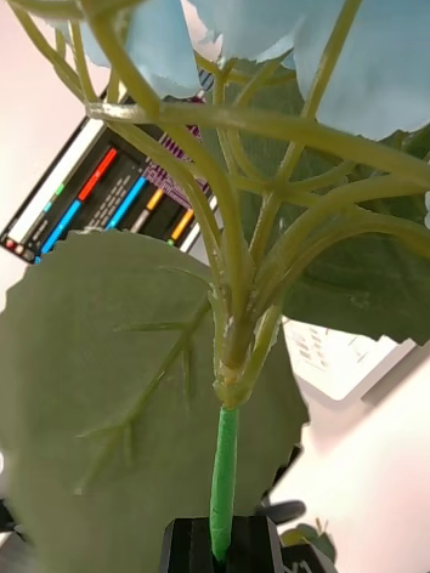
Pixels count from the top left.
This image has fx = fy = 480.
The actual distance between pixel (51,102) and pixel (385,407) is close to 201.4 cm.
